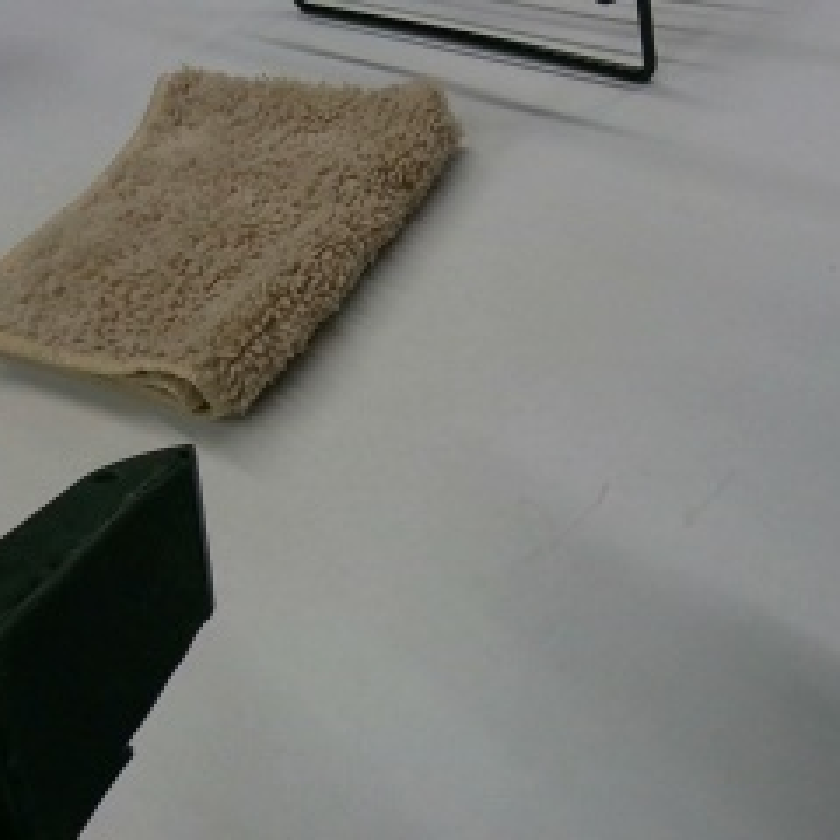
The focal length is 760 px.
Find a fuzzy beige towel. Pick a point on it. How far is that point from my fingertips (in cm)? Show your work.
Where the fingertips would meet: at (555, 463), depth ≈ 11.2 cm
Fuzzy beige towel: at (169, 288), depth ≈ 21.4 cm
Ahead = object depth - fingertip depth = 21.4 - 11.2 = 10.2 cm
Right of the fingertips ≈ -10.1 cm
Down from the fingertips ≈ -4.3 cm
Total distance = √(ahead² + right² + down²) = √(10.2² + (-10.1)² + (-4.3)²) = 15.0 cm
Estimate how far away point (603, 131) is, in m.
0.238
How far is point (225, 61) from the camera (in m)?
0.342
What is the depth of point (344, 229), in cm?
20.6
